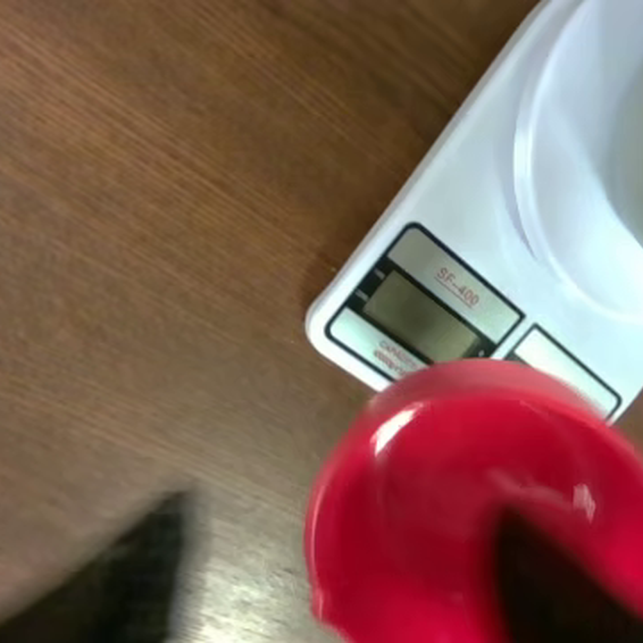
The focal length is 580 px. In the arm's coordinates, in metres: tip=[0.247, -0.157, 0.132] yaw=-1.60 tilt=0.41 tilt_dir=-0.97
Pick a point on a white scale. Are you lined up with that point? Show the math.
White scale: pixel (477, 277)
Going straight down, the gripper lands at: (225, 331)
Gap right in the image ≈ 0.096 m
Gap up in the image ≈ 0.021 m
Image right, in the arm's axes = (cos(yaw), sin(yaw)) = (cos(-1.60), sin(-1.60)) = (-0.029, -1.000)
Image up, in the arm's axes = (-sin(yaw), cos(yaw)) = (1.000, -0.029)
Move = gap right × image right + gap up × image up = 0.096 × (-0.029, -1.000) + 0.021 × (1.000, -0.029) = (0.018, -0.097) m
New position = tip + move = (0.247, -0.157) + (0.018, -0.097) = (0.265, -0.254) m
Distance to move = √(0.018² + (-0.097)²) = 0.099 m
Lined up (within 0.02 m)? 0.099 ≥ 0.02, so no
